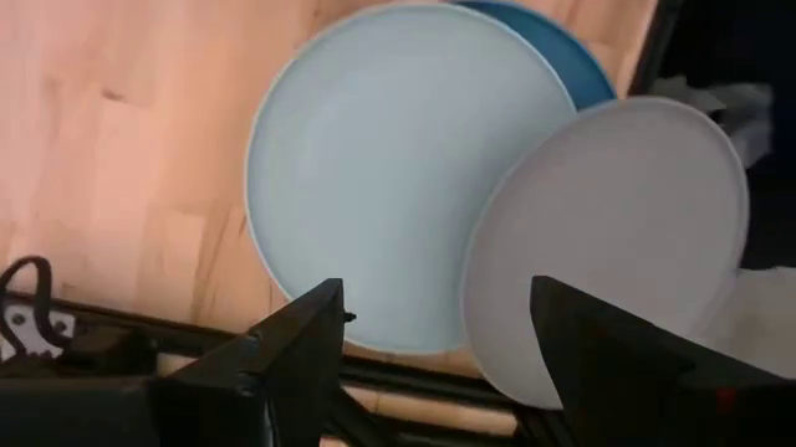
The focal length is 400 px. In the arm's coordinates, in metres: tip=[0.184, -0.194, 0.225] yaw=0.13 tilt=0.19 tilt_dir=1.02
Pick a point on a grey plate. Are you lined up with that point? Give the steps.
Grey plate: pixel (615, 236)
Where the gripper would land: (381, 196)
Offset right in the image ≈ 0.199 m
Offset up in the image ≈ -0.037 m
Image right, in the arm's axes = (cos(yaw), sin(yaw)) = (cos(0.13), sin(0.13)) = (0.992, 0.130)
Image up, in the arm's axes = (-sin(yaw), cos(yaw)) = (-0.130, 0.992)
Move = offset right × image right + offset up × image up = 0.199 × (0.992, 0.130) + (-0.037) × (-0.130, 0.992) = (0.202, -0.011) m
Target = tip + move = (0.184, -0.194) + (0.202, -0.011) = (0.386, -0.205) m
Distance to move = √(0.202² + (-0.011)²) = 0.202 m
Lined up (within 0.02 m)? 0.202 ≥ 0.02, so no
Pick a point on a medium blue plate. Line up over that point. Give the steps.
Medium blue plate: pixel (566, 49)
Where the gripper would land: (381, 196)
Offset right in the image ≈ 0.146 m
Offset up in the image ≈ 0.114 m
Image right, in the arm's axes = (cos(yaw), sin(yaw)) = (cos(0.13), sin(0.13)) = (0.992, 0.130)
Image up, in the arm's axes = (-sin(yaw), cos(yaw)) = (-0.130, 0.992)
Move = offset right × image right + offset up × image up = 0.146 × (0.992, 0.130) + 0.114 × (-0.130, 0.992) = (0.130, 0.132) m
Target = tip + move = (0.184, -0.194) + (0.130, 0.132) = (0.314, -0.062) m
Distance to move = √(0.130² + 0.132²) = 0.185 m
Lined up before the move (within 0.02 m)? 0.185 ≥ 0.02, so no
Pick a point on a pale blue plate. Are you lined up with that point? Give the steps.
Pale blue plate: pixel (398, 175)
Where the gripper would land: (381, 196)
Offset right in the image ≈ 0.013 m
Offset up in the image ≈ 0.016 m
Image right, in the arm's axes = (cos(yaw), sin(yaw)) = (cos(0.13), sin(0.13)) = (0.992, 0.130)
Image up, in the arm's axes = (-sin(yaw), cos(yaw)) = (-0.130, 0.992)
Move = offset right × image right + offset up × image up = 0.013 × (0.992, 0.130) + 0.016 × (-0.130, 0.992) = (0.011, 0.018) m
Target = tip + move = (0.184, -0.194) + (0.011, 0.018) = (0.195, -0.176) m
Distance to move = √(0.011² + 0.018²) = 0.021 m
Lined up (within 0.02 m)? 0.021 ≥ 0.02, so no
